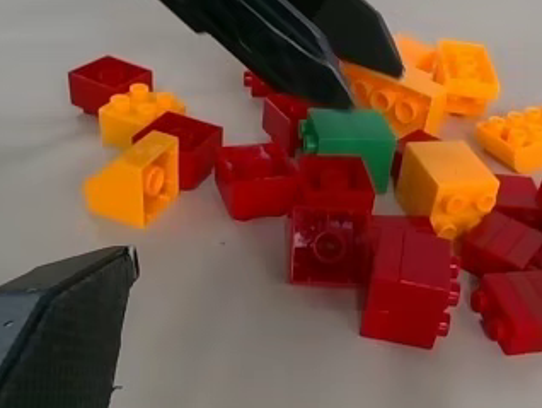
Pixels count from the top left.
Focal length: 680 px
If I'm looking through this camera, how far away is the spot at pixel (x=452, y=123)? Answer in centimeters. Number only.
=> 38.6
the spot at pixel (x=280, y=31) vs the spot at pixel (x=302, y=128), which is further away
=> spot at pixel (x=302, y=128)
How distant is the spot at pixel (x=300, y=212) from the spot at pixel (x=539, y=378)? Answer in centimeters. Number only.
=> 10.8
